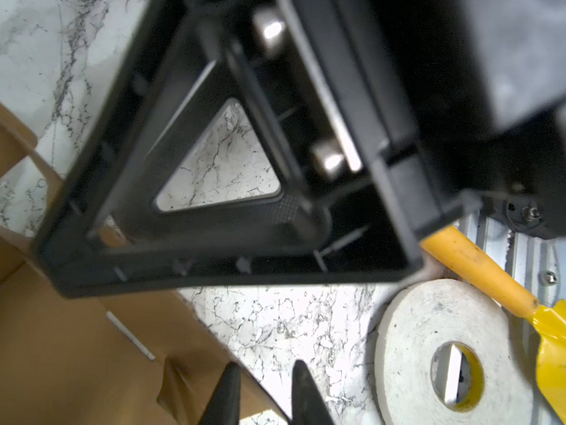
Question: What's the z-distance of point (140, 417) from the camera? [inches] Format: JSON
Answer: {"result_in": 6.0}

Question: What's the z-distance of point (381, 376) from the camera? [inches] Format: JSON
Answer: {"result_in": 7.2}

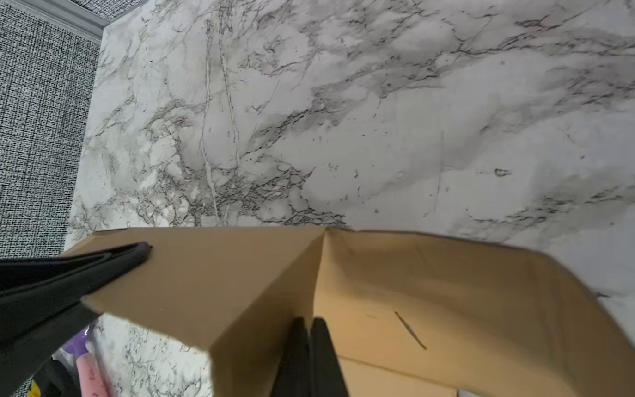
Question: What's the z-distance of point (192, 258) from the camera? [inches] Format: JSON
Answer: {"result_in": 4.9}

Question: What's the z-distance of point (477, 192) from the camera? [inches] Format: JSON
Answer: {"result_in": 8.0}

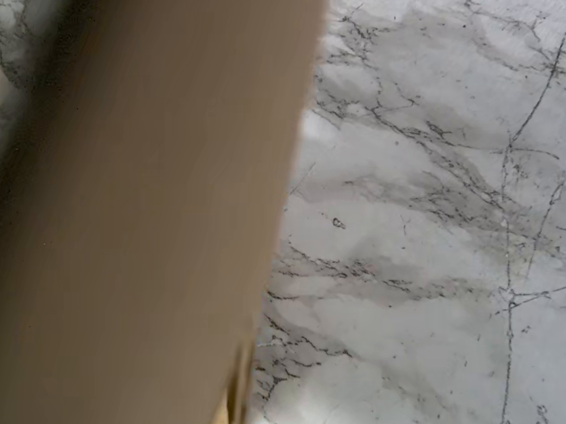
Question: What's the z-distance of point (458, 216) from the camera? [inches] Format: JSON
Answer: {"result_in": 11.1}

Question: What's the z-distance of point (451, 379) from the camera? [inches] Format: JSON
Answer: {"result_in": 9.5}

